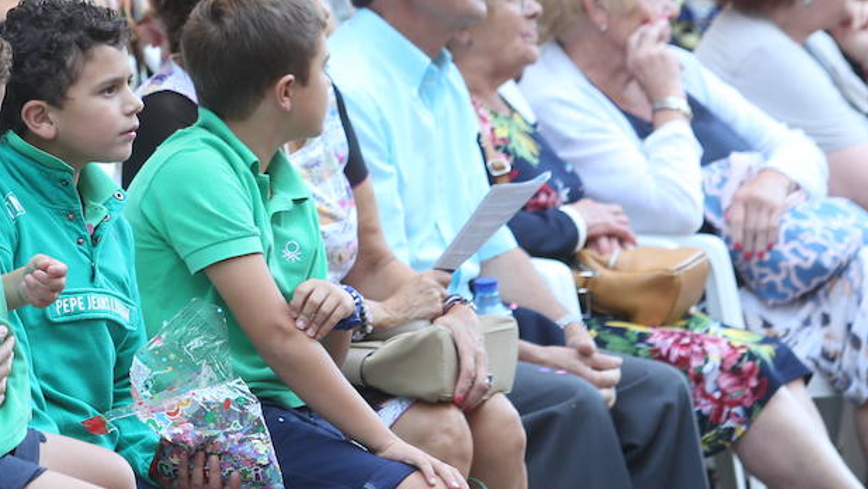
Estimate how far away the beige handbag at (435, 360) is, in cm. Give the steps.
Edges: (343, 372), (517, 353)
Actual size ≈ 30.0 cm
Size in the image = √((517 − 343)² + (372 − 353)²) = 175 px
Focal length ≈ 5200 px
Depth = focal length × actual size / size in the image = 5200 × 30.0 / 175 = 891.4 cm
